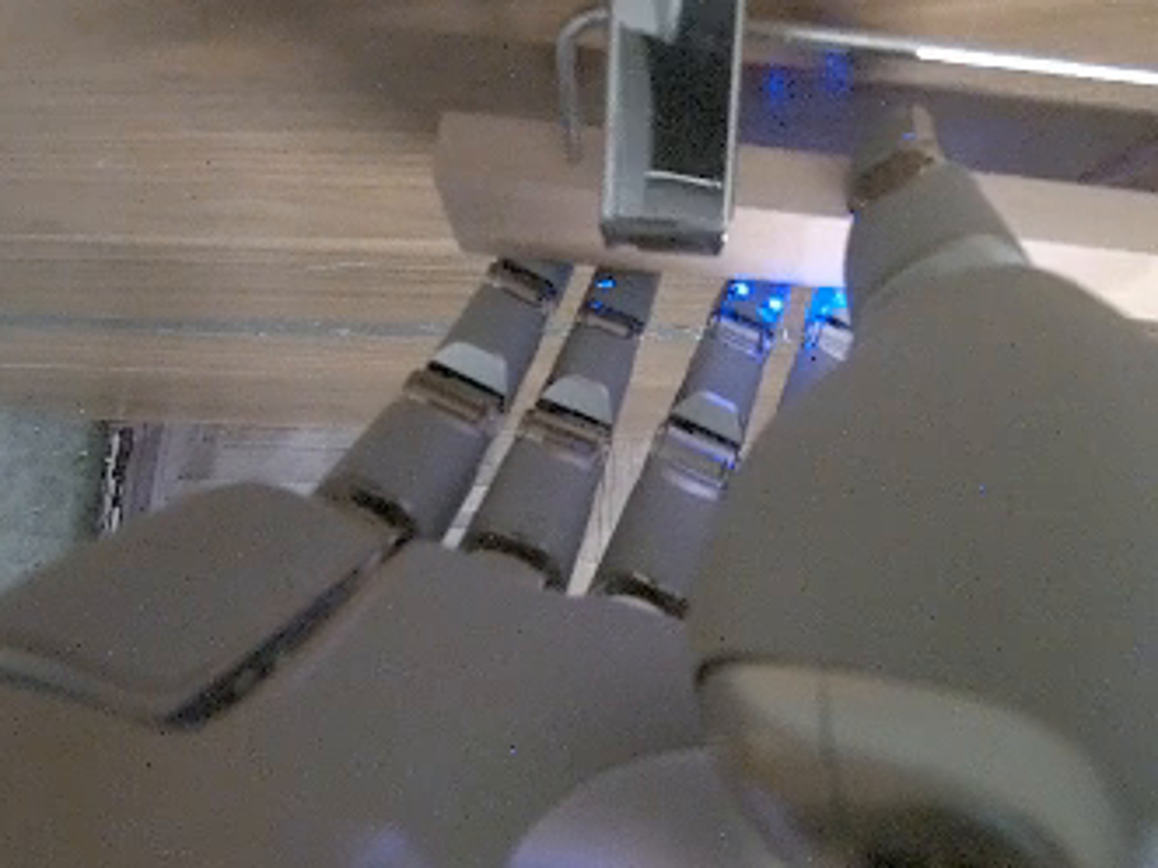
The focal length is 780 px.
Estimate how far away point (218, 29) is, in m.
0.149
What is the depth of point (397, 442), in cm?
10.2
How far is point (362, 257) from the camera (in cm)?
25.5
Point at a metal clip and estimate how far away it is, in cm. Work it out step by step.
Position in the image: (683, 12)
Endpoints: (606, 17), (742, 26)
Apparent size = sqrt((742 - 606)^2 + (26 - 17)^2) = 136 px
True size: about 1.7 cm
Distance from the camera = focal length * true size / apparent size = 780 * 1.7 / 136 = 9.8 cm
